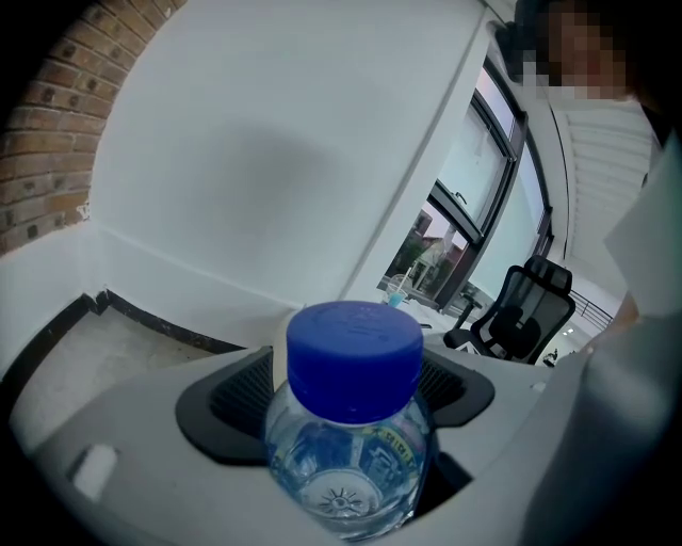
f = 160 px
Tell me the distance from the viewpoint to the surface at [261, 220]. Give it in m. approx. 0.394 m
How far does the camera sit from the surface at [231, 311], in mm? approx. 464 mm
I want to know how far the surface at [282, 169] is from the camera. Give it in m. approx. 0.355 m
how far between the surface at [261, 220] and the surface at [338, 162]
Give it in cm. approx. 25.4 cm
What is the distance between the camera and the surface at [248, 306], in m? approx. 0.473 m
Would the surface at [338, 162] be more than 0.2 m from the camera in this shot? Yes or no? yes
